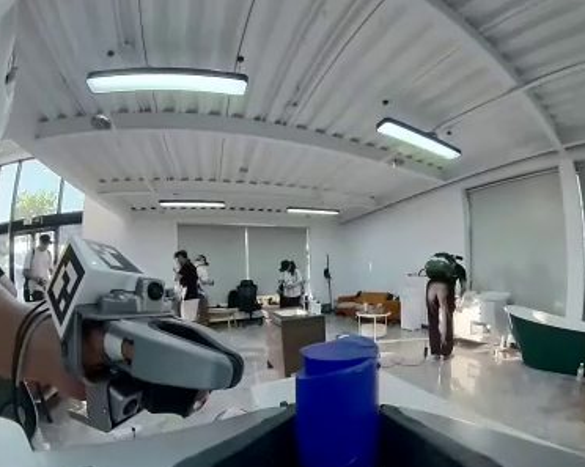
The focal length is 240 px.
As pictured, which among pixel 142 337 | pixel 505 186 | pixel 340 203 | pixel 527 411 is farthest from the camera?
pixel 340 203

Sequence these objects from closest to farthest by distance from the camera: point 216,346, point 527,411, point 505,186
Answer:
1. point 216,346
2. point 527,411
3. point 505,186

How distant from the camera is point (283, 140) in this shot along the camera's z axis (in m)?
2.823

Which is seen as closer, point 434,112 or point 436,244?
point 434,112

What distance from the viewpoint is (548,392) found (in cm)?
107.1

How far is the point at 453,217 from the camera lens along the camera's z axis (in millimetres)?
3634

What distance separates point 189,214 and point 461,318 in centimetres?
583.6

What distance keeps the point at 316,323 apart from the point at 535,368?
2.679 meters

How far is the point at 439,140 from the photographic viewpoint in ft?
7.613

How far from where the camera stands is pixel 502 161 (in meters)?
2.680

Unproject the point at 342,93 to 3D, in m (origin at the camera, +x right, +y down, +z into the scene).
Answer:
(0.434, -1.402, 2.264)

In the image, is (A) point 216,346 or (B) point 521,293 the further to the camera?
(B) point 521,293

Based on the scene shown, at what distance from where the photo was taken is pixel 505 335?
230.4cm

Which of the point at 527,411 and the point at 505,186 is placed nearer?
the point at 527,411

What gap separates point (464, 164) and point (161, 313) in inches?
170.99

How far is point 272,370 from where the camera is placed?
264.0 cm

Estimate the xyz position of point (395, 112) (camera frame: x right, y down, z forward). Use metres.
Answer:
(1.062, -1.382, 2.431)

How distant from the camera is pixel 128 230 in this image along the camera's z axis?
17.340 feet

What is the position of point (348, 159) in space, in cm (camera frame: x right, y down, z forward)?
(82.6, -116.4, 365.6)

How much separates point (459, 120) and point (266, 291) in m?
5.288

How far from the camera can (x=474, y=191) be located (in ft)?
11.102

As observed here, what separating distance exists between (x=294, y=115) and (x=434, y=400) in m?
2.865

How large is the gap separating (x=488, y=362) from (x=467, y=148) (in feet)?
9.739
